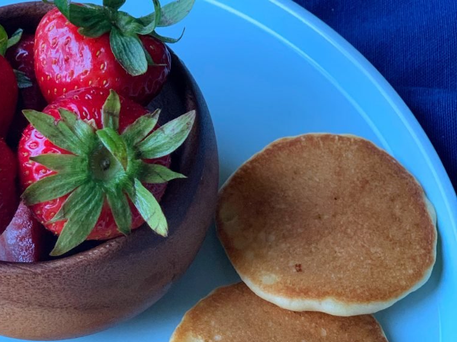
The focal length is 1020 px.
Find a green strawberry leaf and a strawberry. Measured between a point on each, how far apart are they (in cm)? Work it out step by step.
Green strawberry leaf: at (79, 217), depth ~ 25.8 cm
Strawberry: at (97, 165), depth ~ 26.0 cm
Difference in the image plane ~ 1.4 cm
Depth difference = 26.0 - 25.8 = 0.2 cm
Straight-line distance = sqrt(difference in the image plane**2 + depth difference**2) = sqrt(1.4**2 + 0.2**2) = 1.4 cm
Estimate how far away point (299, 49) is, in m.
0.395
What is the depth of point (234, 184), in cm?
35.6
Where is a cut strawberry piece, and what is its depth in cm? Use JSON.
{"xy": [20, 240], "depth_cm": 28.8}
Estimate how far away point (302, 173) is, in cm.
35.7
